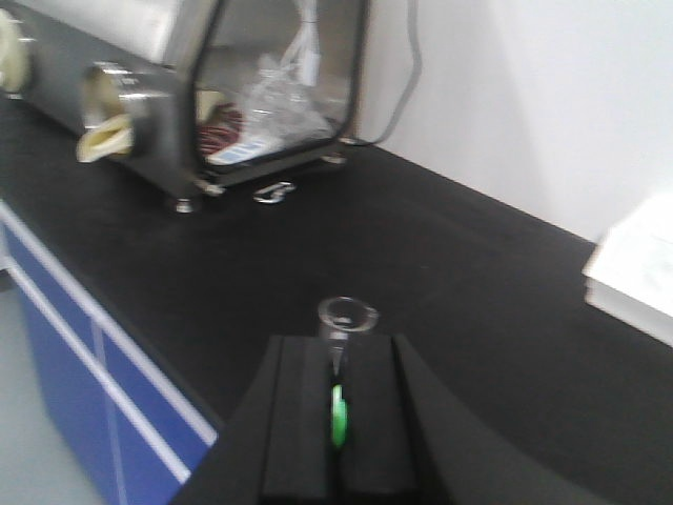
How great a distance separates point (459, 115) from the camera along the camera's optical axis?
1050mm

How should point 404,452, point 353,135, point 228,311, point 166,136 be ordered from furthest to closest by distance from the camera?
point 353,135 → point 166,136 → point 228,311 → point 404,452

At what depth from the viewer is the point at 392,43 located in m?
1.109

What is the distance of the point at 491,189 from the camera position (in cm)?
104.9

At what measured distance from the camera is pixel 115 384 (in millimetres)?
791

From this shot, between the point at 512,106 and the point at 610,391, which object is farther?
the point at 512,106

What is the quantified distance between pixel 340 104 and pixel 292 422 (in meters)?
0.971

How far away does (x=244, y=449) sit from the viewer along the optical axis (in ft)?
0.267

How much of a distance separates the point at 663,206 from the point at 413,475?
0.922 metres

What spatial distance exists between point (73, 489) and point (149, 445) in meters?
0.617

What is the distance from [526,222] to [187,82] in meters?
0.640

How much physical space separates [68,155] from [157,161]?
262mm

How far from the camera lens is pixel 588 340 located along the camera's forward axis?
0.692m

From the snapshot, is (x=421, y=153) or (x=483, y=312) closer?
(x=483, y=312)

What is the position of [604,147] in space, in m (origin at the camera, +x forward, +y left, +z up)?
(0.883, -0.453, 0.149)

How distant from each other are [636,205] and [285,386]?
3.063ft

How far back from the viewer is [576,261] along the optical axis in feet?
2.847

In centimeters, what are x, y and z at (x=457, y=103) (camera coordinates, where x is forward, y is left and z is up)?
(104.4, -24.5, 26.6)

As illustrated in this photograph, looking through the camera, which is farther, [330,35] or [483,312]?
[330,35]

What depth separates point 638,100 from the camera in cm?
82.7

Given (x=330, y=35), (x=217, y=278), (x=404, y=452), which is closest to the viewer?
(x=404, y=452)

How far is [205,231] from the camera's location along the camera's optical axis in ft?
2.603

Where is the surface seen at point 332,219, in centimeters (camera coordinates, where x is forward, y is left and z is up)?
(88.4, 0.5, 2.9)
